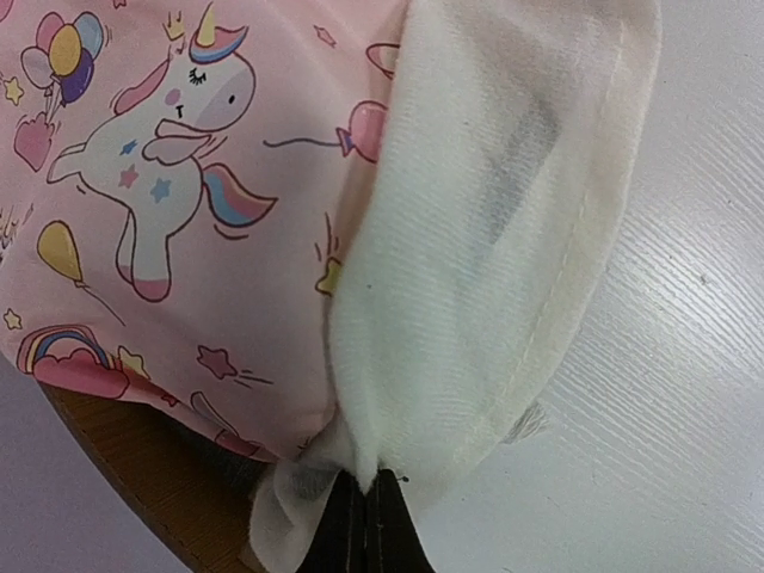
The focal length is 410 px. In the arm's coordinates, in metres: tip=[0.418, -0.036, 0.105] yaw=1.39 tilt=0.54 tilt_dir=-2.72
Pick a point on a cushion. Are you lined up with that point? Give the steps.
Cushion: pixel (178, 203)
Where the gripper would land: (439, 389)
Gap right in the picture ≈ -0.060 m
Gap up in the picture ≈ 0.076 m
Picture right, in the arm's axes = (cos(yaw), sin(yaw)) = (cos(1.39), sin(1.39)) = (0.180, 0.984)
Picture up, in the arm's axes = (-sin(yaw), cos(yaw)) = (-0.984, 0.180)
Move = gap right × picture right + gap up × picture up = -0.060 × (0.180, 0.984) + 0.076 × (-0.984, 0.180) = (-0.086, -0.045) m
Goal = tip + move = (0.418, -0.036) + (-0.086, -0.045) = (0.332, -0.081) m
Length of the move = √((-0.086)² + (-0.045)²) = 0.097 m
Lined up (within 0.02 m)? 0.097 ≥ 0.02, so no
